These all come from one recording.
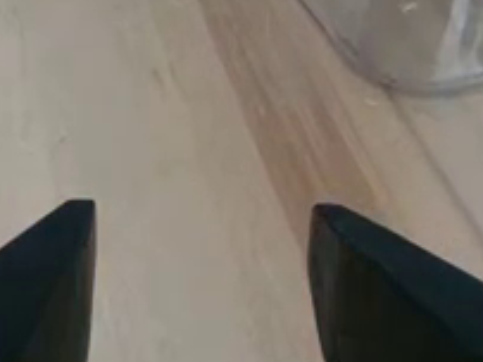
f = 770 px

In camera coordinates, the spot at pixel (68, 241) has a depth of 8.9 centimeters.
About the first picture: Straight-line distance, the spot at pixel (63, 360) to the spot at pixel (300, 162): 15.9 centimeters.
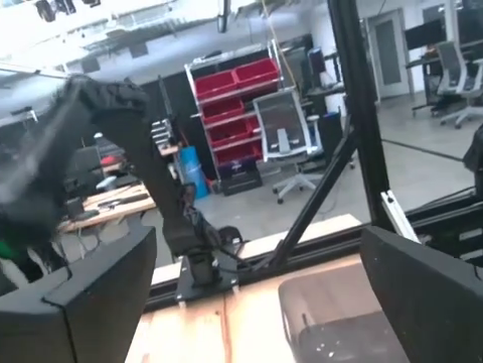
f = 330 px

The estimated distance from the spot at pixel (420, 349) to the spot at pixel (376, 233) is 3.2 centimeters.
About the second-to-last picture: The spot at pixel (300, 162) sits 23.7 centimeters from the camera.
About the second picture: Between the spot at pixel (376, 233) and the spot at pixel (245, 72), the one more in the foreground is the spot at pixel (376, 233).
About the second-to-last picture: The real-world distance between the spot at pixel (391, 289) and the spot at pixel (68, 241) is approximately 3.6 centimeters.
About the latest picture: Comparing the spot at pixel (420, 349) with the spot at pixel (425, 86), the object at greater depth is the spot at pixel (425, 86).
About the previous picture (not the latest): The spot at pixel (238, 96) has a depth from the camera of 25.7 centimeters.
